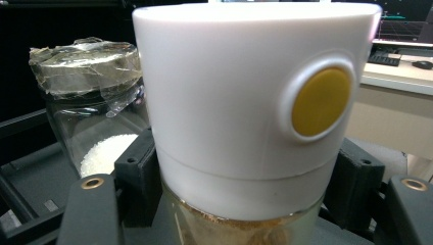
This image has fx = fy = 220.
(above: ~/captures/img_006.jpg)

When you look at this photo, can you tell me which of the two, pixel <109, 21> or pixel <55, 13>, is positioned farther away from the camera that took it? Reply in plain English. Pixel <109, 21> is the farther one.
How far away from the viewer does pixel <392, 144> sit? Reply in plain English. The depth is 1.3 meters.
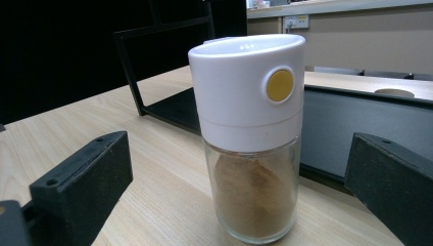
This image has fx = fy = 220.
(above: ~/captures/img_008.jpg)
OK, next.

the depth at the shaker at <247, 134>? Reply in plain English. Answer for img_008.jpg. 0.1 meters.
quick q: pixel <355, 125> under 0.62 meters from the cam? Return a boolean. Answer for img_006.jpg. False
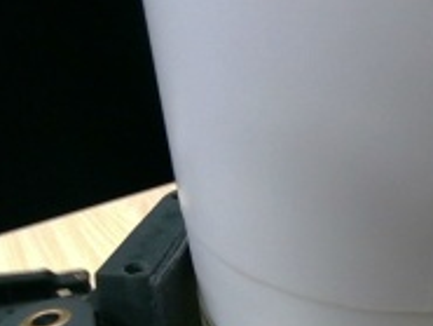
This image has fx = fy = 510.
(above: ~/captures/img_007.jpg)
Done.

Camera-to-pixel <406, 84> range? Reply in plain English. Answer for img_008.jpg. I'd say 0.4 meters.
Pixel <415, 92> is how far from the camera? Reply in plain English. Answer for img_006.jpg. 1.1 meters from the camera.
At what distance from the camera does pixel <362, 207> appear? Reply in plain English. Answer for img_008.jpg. 0.2 meters.
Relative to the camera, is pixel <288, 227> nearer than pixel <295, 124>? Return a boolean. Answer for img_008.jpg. False
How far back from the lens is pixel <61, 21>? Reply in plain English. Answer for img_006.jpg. That's 1.0 meters.
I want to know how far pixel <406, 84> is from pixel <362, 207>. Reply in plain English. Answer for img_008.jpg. Straight line: 0.3 meters.
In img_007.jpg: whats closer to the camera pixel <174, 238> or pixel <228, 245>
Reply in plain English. Pixel <228, 245> is the nearer one.
